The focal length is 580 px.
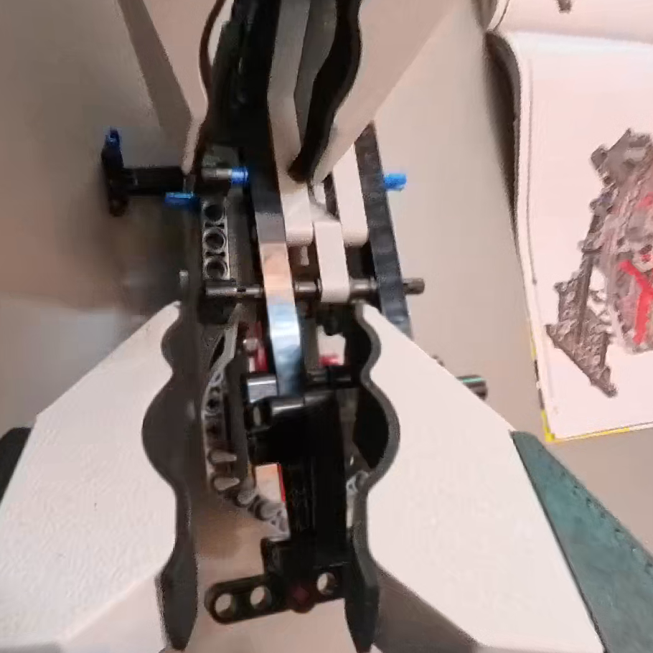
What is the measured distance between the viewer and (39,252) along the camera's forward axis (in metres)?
0.195

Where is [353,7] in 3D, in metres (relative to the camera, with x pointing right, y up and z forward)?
(0.004, 0.063, 0.121)

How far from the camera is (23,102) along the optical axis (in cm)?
20.2

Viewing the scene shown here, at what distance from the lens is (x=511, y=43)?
27.5 centimetres

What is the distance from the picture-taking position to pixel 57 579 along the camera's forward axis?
0.064 meters

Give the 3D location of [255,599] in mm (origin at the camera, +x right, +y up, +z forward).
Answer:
(-18, -66, 132)

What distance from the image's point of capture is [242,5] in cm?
15.7

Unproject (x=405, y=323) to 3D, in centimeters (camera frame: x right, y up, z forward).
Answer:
(2.0, 0.0, 16.1)

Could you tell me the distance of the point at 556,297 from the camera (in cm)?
27.8

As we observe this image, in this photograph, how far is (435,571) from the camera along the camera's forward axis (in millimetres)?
70

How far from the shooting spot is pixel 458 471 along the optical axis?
0.086 m

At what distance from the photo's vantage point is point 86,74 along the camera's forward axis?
0.212 m
